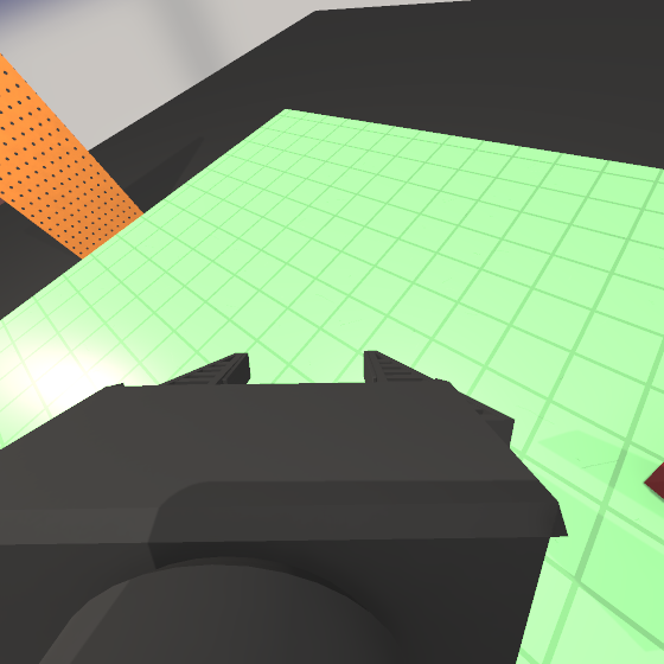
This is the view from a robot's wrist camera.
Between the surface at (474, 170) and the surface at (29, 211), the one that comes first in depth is the surface at (474, 170).
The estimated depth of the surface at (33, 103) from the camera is 141 cm.
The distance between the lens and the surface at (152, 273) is 34 cm.
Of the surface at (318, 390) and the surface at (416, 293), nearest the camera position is the surface at (318, 390).
